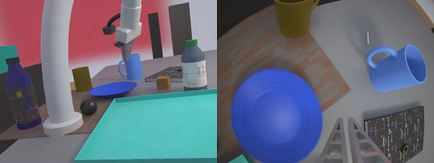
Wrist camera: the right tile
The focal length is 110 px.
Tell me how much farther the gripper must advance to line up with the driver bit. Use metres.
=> about 0.189 m
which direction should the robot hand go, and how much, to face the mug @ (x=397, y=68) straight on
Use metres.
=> 0.089 m right, 0.042 m up
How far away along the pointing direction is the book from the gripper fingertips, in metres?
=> about 0.083 m
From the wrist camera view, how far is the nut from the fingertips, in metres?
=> about 0.222 m
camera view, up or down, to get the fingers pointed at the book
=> down
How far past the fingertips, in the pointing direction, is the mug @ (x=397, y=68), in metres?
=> about 0.071 m
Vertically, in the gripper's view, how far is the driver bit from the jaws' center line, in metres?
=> 0.097 m up
